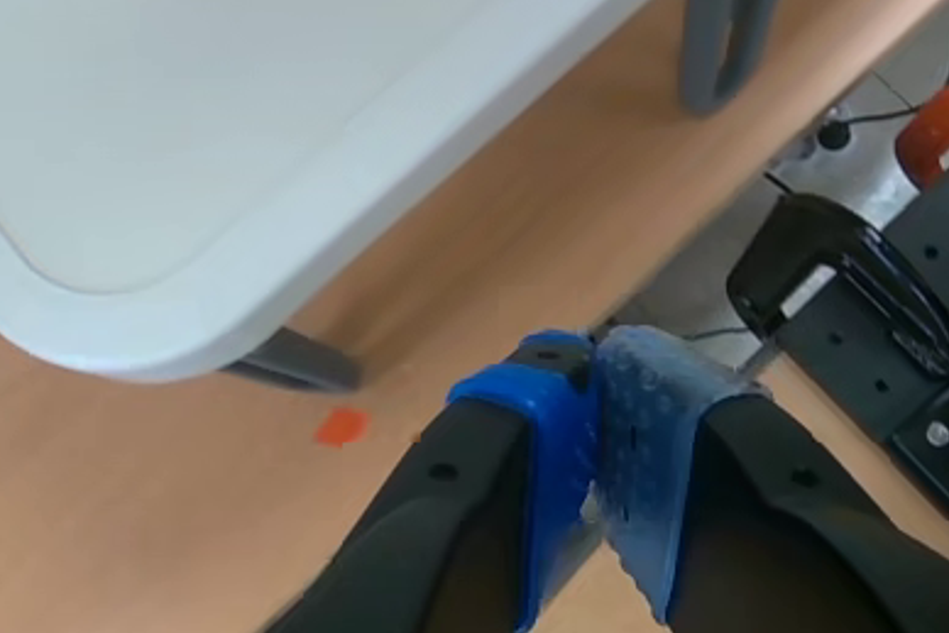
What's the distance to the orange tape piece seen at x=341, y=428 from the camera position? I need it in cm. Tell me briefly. Roughly 49 centimetres.
